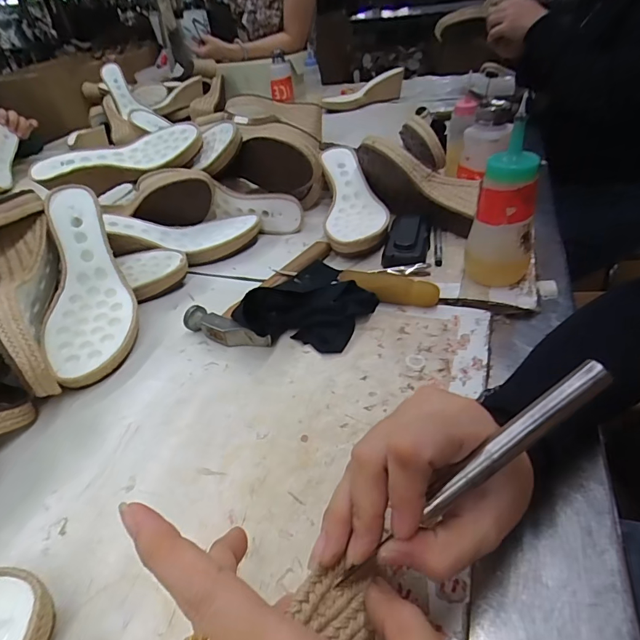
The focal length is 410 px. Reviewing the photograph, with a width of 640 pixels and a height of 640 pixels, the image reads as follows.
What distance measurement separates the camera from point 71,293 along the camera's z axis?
16.88 inches

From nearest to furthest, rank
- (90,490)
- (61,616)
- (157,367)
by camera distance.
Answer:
(61,616) < (90,490) < (157,367)

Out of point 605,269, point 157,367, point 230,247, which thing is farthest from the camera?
point 605,269

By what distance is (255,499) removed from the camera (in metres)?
0.28

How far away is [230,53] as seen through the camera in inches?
49.34

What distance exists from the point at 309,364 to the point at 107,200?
469 mm

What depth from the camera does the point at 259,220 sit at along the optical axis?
0.56 m

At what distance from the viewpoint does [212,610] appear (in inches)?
5.21

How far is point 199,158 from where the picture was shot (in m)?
0.62

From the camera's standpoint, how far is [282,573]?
0.789ft

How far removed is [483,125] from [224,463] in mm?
485

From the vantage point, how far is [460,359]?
36.4 centimetres

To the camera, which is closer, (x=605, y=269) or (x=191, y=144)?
(x=191, y=144)

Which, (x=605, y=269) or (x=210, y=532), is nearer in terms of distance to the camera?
(x=210, y=532)

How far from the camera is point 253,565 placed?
9.64 inches

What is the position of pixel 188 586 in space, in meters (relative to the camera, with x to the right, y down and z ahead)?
(-0.043, 0.088, 0.136)

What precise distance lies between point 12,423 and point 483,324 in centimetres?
41.9

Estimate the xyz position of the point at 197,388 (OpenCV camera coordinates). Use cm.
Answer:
(-10.8, 6.0, 36.4)

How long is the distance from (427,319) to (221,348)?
0.21 metres

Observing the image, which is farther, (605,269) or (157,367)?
(605,269)

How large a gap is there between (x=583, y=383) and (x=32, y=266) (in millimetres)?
462

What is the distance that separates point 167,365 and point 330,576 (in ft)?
0.87

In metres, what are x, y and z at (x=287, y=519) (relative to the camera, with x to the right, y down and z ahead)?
(-0.021, 0.128, 0.265)
